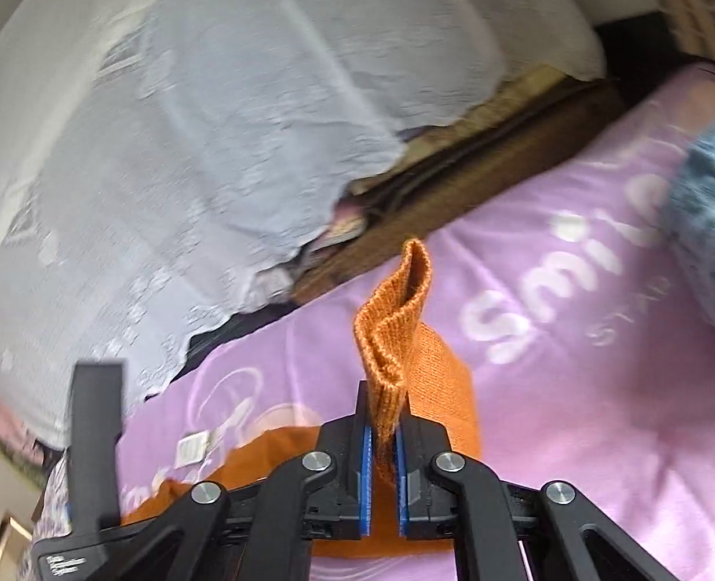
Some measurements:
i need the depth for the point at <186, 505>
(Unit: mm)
59 mm
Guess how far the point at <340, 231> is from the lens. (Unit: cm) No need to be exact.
59 cm
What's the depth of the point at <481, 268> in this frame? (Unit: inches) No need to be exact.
12 in
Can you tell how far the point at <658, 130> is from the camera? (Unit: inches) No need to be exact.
10 in
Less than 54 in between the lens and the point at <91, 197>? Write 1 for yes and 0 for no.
1
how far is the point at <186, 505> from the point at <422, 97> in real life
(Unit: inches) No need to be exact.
21 in
